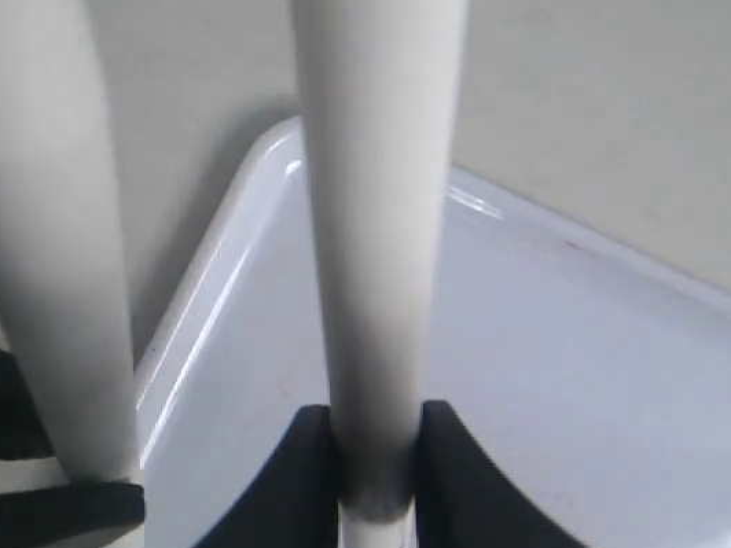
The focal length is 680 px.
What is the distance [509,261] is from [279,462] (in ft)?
0.590

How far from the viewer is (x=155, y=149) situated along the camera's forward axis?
0.827ft

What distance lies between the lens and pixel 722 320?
0.859 feet

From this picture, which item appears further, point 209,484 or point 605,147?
point 605,147

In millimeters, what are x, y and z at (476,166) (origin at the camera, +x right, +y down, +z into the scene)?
(43, -42, 263)

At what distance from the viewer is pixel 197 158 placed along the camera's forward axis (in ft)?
0.830

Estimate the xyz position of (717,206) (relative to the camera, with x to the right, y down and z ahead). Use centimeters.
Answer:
(14.0, -2.7, 27.2)

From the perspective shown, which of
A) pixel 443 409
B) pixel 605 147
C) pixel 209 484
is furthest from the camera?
pixel 605 147

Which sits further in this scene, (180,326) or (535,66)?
(535,66)

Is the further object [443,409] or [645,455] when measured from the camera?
[645,455]

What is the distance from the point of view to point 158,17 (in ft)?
0.843

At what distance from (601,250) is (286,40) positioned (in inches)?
5.72

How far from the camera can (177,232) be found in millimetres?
249

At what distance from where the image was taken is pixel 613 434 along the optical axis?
25.6 cm

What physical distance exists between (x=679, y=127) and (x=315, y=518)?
24.6cm

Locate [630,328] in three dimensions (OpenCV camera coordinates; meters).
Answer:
(0.101, 0.021, 0.260)

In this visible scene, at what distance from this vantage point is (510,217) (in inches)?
10.23

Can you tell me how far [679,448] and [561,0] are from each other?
0.181m

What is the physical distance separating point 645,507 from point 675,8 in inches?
7.78

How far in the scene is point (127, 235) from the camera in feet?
0.812

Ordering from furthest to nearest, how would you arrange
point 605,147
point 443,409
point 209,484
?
point 605,147, point 209,484, point 443,409

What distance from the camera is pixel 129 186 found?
250 millimetres

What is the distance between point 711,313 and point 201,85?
0.213 metres
